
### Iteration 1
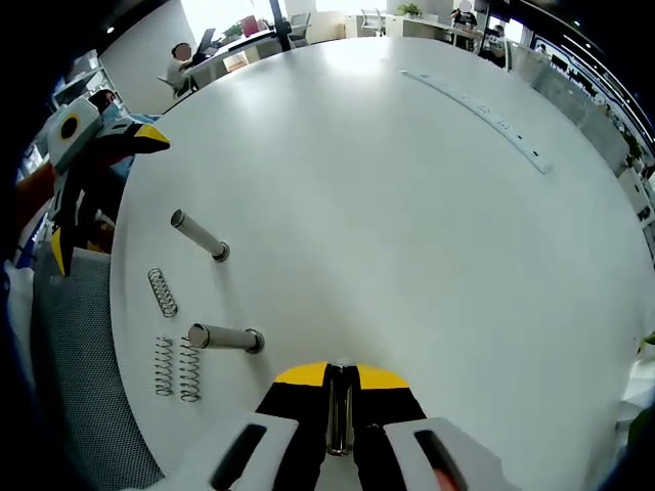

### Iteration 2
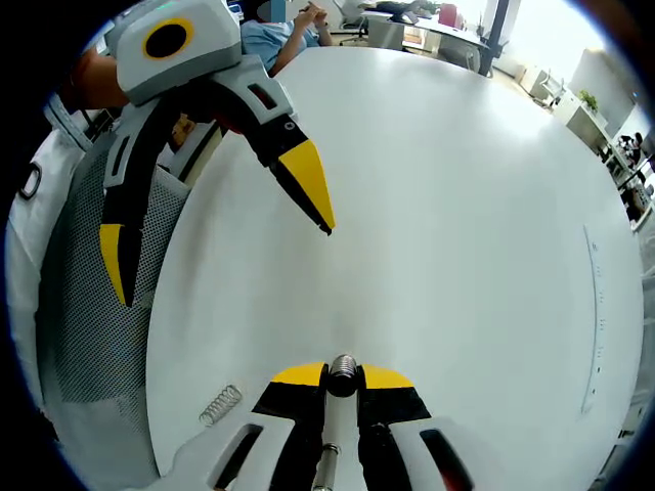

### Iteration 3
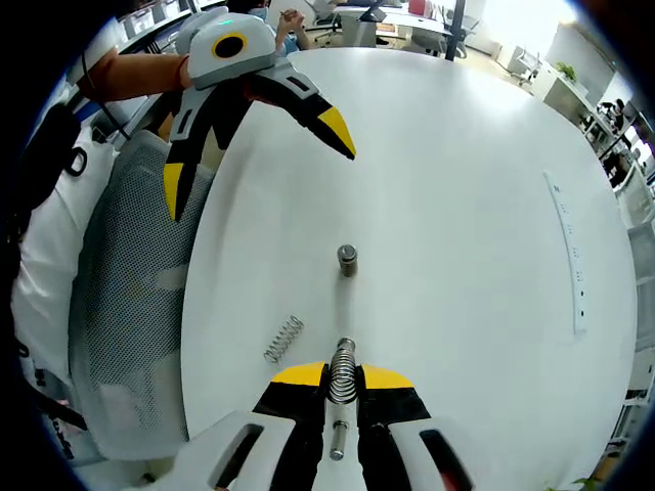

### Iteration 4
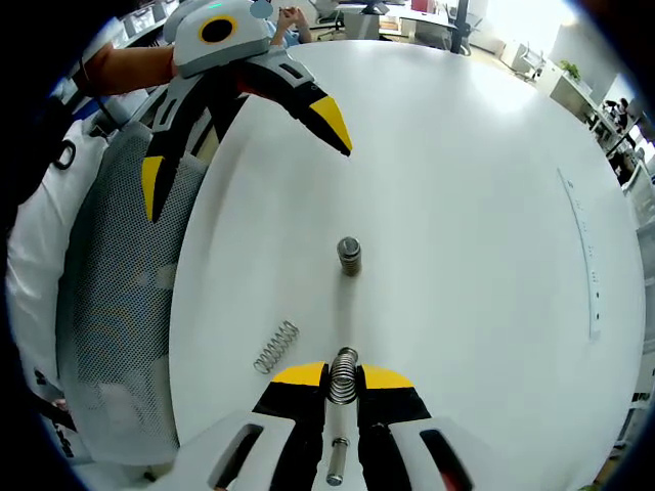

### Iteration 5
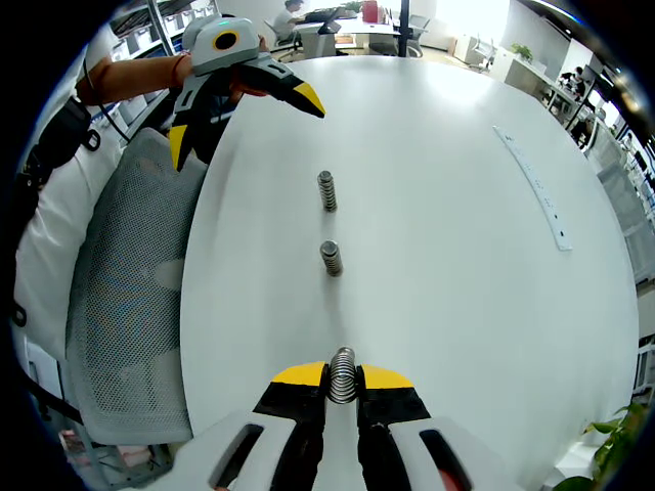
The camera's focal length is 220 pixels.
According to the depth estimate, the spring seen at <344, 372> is 10.1 cm from the camera.
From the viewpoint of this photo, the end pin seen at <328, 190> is 21.5 cm away.
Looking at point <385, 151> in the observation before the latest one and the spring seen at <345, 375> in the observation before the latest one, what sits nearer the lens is the spring seen at <345, 375> in the observation before the latest one.
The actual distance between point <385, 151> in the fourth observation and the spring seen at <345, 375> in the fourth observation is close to 22.9 cm.
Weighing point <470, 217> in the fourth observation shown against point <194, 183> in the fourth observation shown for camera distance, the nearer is point <470, 217> in the fourth observation shown.
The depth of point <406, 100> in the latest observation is 33.9 cm.
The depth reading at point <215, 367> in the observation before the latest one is 17.6 cm.
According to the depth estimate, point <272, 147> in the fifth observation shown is 30.2 cm from the camera.
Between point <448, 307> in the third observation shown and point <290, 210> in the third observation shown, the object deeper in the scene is point <290, 210> in the third observation shown.
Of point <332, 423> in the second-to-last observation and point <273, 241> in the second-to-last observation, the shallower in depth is point <332, 423> in the second-to-last observation.
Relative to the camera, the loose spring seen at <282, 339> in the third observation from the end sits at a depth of 20.5 cm.
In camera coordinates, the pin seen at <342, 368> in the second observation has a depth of 10.3 cm.
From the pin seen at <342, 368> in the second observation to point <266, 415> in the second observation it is 5.3 cm.
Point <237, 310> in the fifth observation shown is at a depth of 21.8 cm.
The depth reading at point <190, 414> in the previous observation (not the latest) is 16.0 cm.
